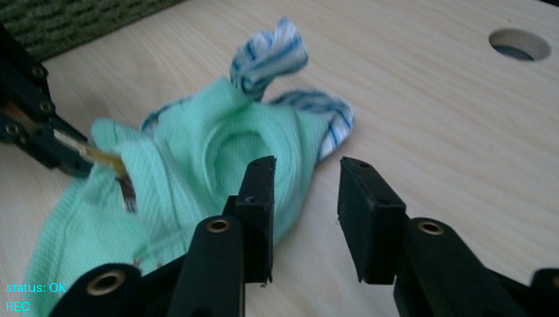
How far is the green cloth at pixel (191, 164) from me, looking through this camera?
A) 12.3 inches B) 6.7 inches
B)
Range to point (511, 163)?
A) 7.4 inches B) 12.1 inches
A)
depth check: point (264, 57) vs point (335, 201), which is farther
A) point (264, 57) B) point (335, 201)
B)
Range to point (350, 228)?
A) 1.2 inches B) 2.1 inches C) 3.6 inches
C)
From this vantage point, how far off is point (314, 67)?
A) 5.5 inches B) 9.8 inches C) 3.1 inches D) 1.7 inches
B)
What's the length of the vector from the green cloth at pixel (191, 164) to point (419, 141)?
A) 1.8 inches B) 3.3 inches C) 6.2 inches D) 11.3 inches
C)
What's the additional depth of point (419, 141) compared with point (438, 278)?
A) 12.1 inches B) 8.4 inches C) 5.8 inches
C)
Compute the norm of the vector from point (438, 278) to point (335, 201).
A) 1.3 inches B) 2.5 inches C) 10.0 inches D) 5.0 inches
D)
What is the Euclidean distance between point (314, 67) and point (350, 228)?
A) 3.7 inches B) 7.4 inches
B)
